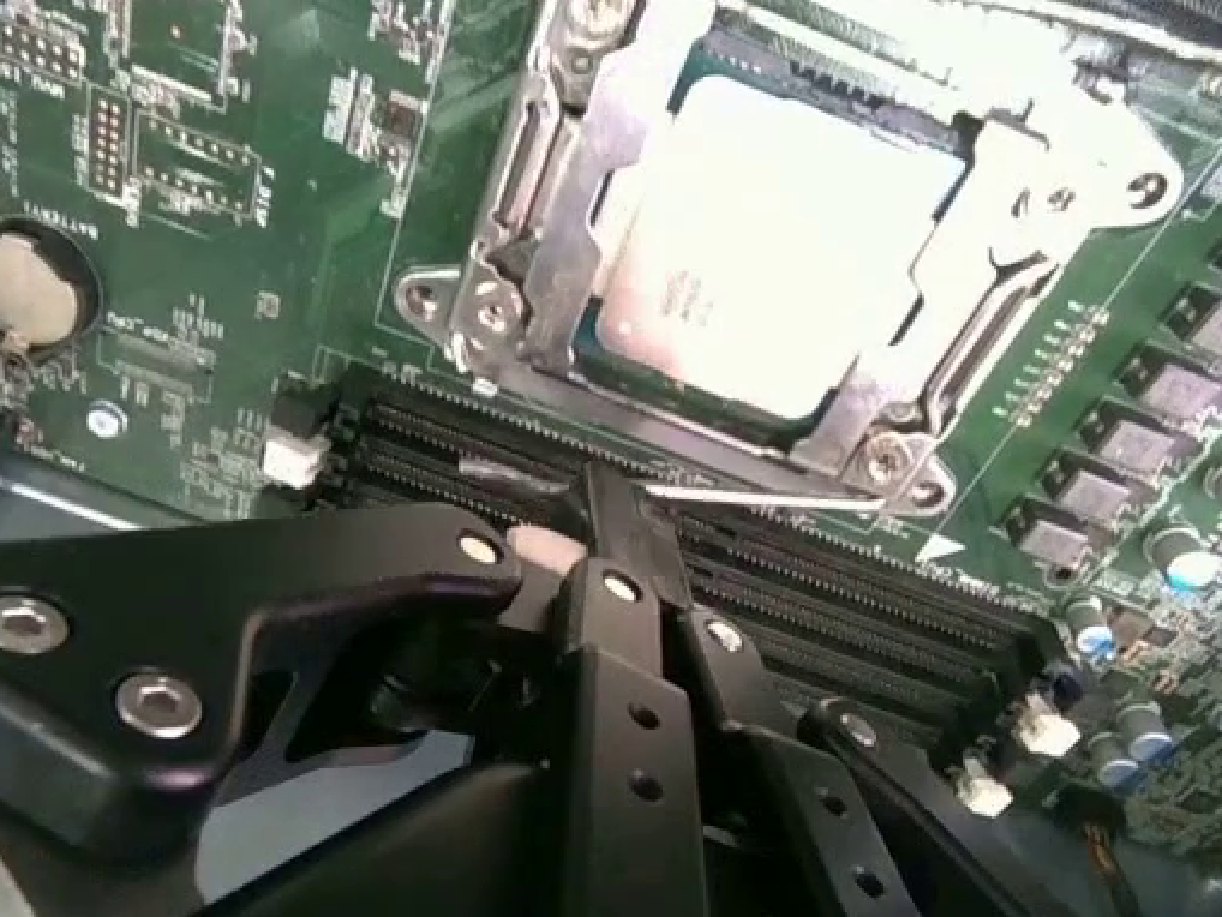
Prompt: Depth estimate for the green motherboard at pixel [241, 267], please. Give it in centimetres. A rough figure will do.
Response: 16 cm

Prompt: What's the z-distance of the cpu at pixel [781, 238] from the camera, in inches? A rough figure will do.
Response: 6 in

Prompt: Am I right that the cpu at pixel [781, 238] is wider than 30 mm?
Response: yes

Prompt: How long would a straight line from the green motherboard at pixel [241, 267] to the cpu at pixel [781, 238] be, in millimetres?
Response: 90 mm

